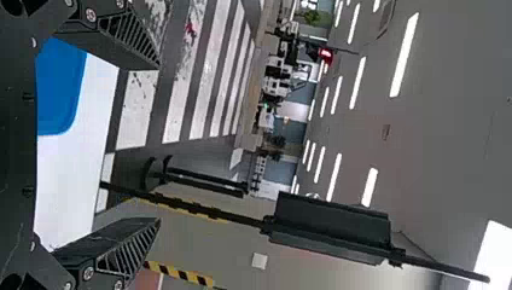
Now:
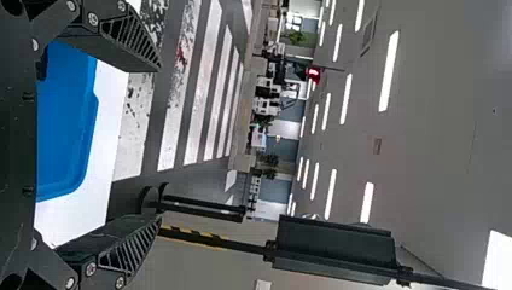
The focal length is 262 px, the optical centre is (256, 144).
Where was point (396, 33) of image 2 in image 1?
[416, 14]
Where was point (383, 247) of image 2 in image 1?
[378, 228]
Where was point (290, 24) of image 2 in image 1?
[306, 2]
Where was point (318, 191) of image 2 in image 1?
[322, 174]
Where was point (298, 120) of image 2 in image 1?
[308, 102]
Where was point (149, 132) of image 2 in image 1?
[155, 103]
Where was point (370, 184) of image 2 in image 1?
[374, 170]
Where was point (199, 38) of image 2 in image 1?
[210, 10]
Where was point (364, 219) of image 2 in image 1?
[365, 203]
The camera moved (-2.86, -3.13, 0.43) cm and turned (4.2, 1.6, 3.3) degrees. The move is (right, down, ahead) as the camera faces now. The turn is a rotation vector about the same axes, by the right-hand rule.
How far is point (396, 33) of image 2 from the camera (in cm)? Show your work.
In image 1: (416, 14)
Lens distortion: small
Without the rotation = (416, 14) rotated by (-4.2, -1.6, -3.3) degrees = (394, 31)
Parallax in x = 394 − 396 = -2 px, too small to triangulate
Depth by eye ≈ 407.7 cm
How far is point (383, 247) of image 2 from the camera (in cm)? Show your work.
In image 1: (378, 228)
Lens distortion: small
Without the rotation = (378, 228) rotated by (-4.2, -1.6, -3.3) degrees = (377, 241)
Parallax in x = 377 − 383 = -6 px, too small to triangulate
Depth by eye ≈ 155.4 cm
